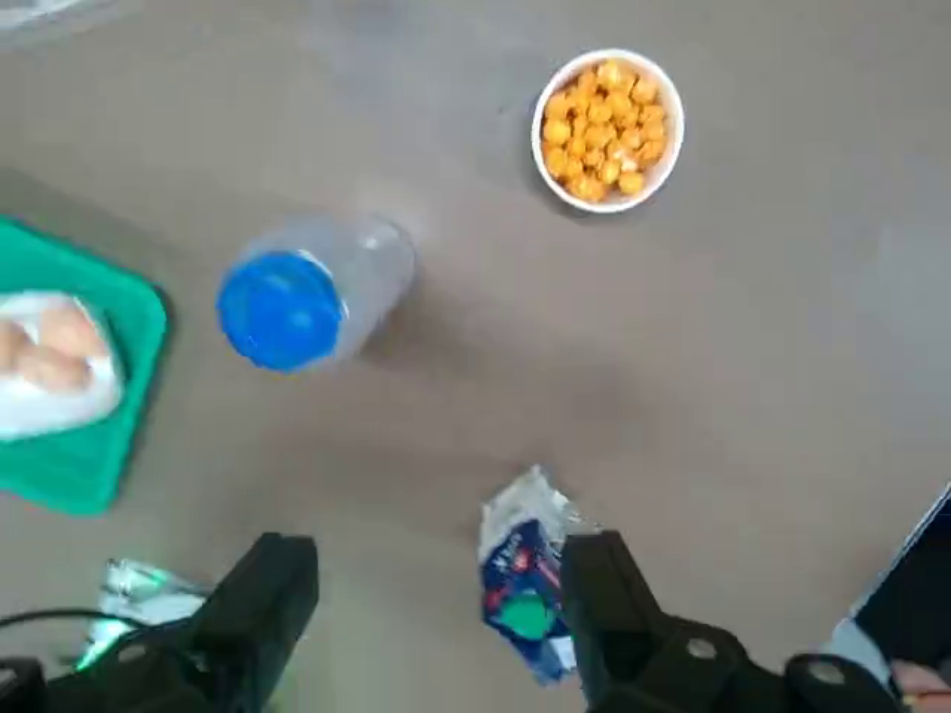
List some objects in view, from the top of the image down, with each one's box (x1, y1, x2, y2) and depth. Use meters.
yellow round snack: [596, 59, 624, 91], 0.432 m
yellow round snack: [577, 70, 597, 95], 0.438 m
yellow round snack: [630, 76, 658, 104], 0.439 m
yellow round snack: [544, 92, 574, 119], 0.438 m
yellow round snack: [587, 102, 612, 123], 0.439 m
yellow round snack: [639, 104, 666, 125], 0.444 m
yellow round snack: [542, 119, 572, 146], 0.439 m
yellow round snack: [642, 122, 666, 141], 0.443 m
yellow round snack: [620, 126, 643, 150], 0.451 m
yellow round snack: [566, 135, 587, 157], 0.445 m
yellow round snack: [545, 147, 568, 180], 0.447 m
yellow round snack: [597, 159, 621, 186], 0.455 m
yellow round snack: [617, 171, 645, 196], 0.455 m
green tray: [0, 217, 166, 515], 0.584 m
brown egg: [39, 305, 108, 359], 0.530 m
brown egg: [0, 319, 30, 374], 0.535 m
brown egg: [16, 345, 92, 394], 0.536 m
blue and white snack packet: [478, 465, 593, 685], 0.482 m

